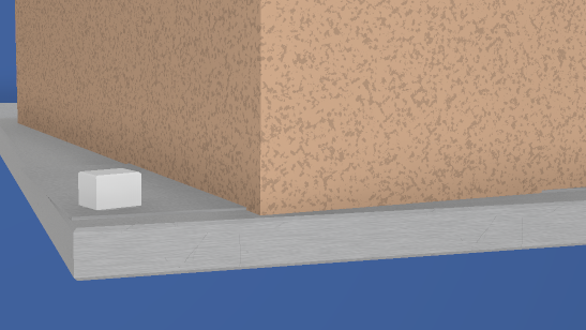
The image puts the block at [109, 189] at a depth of 63.2 centimeters.
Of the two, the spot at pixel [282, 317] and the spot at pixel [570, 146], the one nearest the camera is the spot at pixel [570, 146].
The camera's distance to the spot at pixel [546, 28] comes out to 70.3 centimeters.
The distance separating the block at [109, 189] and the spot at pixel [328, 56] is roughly 14.4 centimeters.
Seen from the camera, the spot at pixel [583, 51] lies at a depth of 71.8 centimeters.
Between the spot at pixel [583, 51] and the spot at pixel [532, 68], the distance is 4.2 centimeters.
